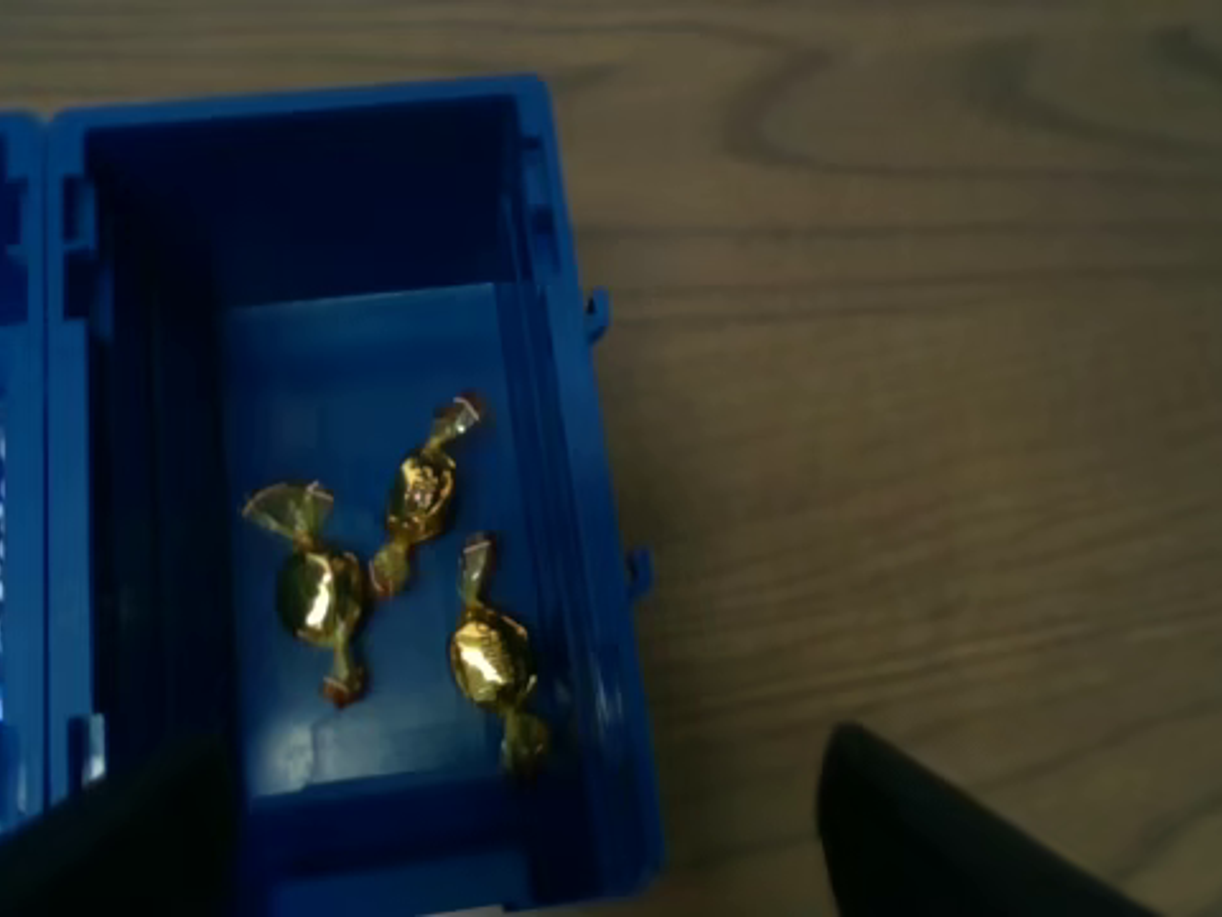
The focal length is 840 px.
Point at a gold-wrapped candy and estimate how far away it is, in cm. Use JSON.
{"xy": [426, 480], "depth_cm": 22.0}
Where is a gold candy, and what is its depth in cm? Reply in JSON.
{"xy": [319, 584], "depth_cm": 21.1}
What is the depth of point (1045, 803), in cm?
22.9
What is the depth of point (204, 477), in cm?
20.9
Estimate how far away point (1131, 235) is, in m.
0.281
